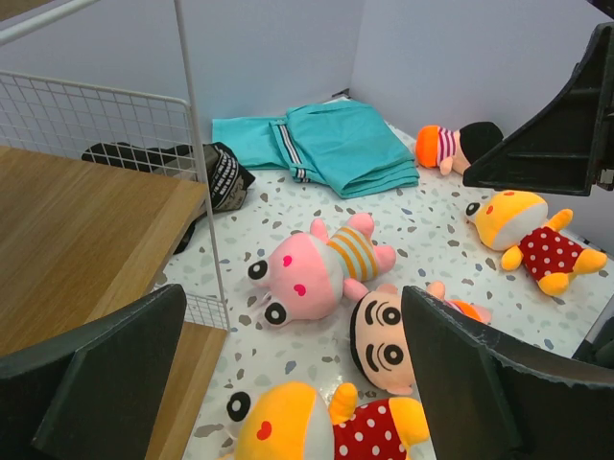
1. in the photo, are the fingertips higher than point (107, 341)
Yes
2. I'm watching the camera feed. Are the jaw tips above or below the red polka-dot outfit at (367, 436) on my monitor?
Above
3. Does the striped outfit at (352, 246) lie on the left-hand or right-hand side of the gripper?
Right
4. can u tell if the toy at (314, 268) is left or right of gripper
Right
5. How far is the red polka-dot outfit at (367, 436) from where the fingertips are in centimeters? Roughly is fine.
27 cm
